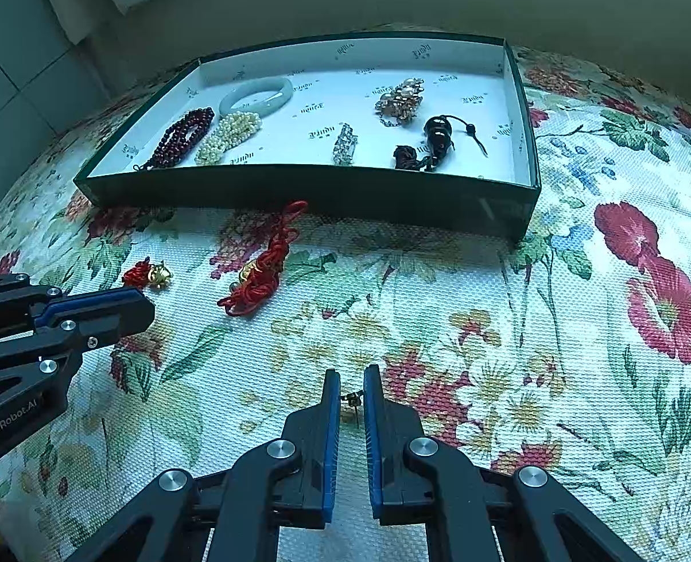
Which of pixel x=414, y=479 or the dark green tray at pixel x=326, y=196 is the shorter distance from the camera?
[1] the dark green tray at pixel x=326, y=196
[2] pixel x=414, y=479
2
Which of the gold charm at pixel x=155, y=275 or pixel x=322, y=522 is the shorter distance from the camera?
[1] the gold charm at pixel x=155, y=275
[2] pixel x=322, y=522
2
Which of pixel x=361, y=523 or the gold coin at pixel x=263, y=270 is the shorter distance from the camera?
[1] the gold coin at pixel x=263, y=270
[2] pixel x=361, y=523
2
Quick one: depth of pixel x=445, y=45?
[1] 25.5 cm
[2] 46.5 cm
1
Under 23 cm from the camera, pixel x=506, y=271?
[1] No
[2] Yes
2
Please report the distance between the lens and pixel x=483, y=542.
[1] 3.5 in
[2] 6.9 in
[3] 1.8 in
3
